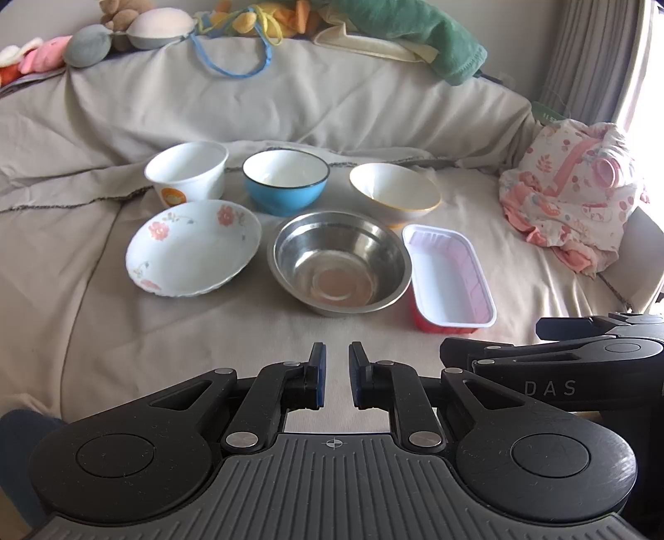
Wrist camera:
Input: Give me the range from the camera to the point at (318,241). Give it in centimeters.
Output: about 41.7 cm
Input: Could you tell me how far apart the point at (92,318) and the point at (215,228) really are (centimeters)?
Output: about 22.1 cm
Input: camera to the point at (340,380) distance pls
Give it in centimeters.
Output: about 31.1 cm
Input: Can you tell how far the point at (138,107) is from the camera (centimeters)?
Output: about 48.0 cm
Input: Range to the point at (489,37) (centimeters)?
Output: about 76.0 cm
Input: I need the actual distance from the point at (340,380) to the point at (318,241), not the on-screen one. Give it in centimeters.
Output: about 18.9 cm
